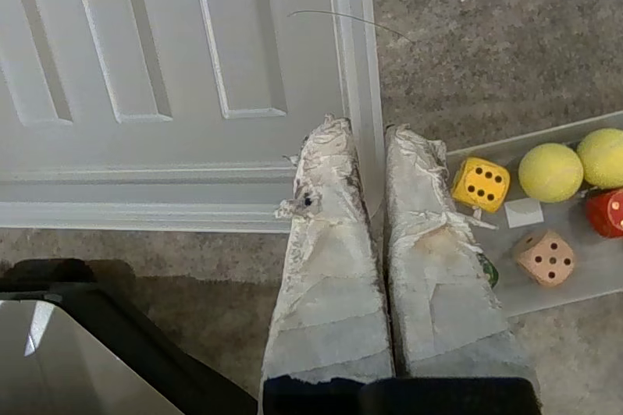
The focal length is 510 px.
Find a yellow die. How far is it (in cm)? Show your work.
Location: (481, 185)
Opposite edges: (473, 206), (489, 162)
Size in pixels = sqrt((489 - 473)^2 + (206 - 162)^2) = 47 px
Physical size: about 5.2 cm
Depth = focal length * physical size / size in pixels = 510 * 5.2 / 47 = 56.4 cm
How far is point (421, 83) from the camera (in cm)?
61.8
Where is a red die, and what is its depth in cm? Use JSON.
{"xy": [620, 211], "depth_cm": 54.6}
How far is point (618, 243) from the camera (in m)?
0.59
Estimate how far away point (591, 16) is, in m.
0.61
